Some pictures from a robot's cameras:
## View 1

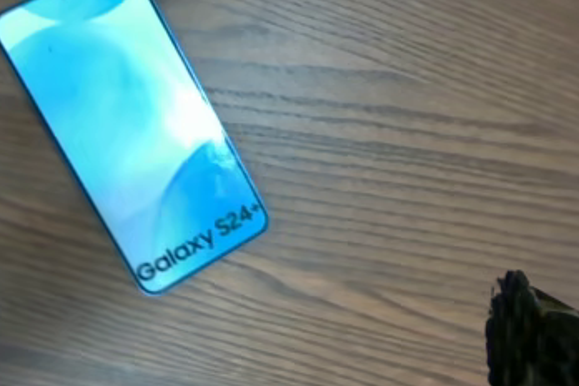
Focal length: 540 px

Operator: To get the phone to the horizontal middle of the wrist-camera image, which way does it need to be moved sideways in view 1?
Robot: right
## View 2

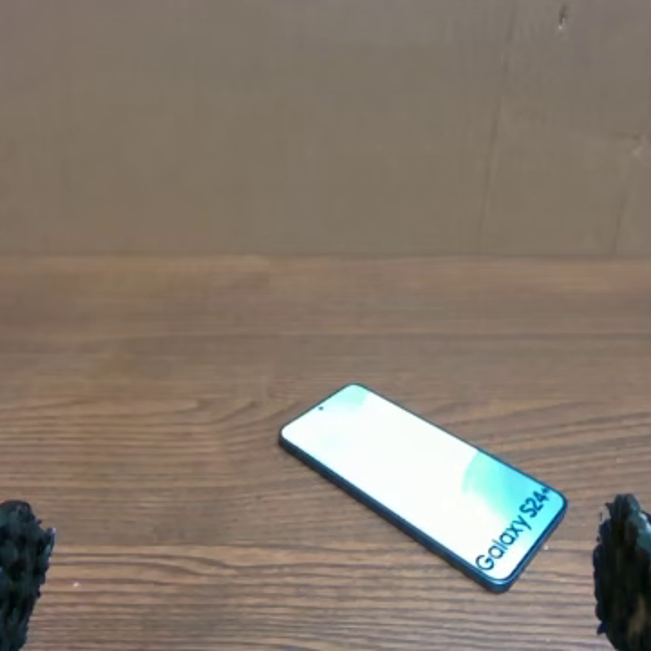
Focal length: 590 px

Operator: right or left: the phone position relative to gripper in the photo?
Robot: right
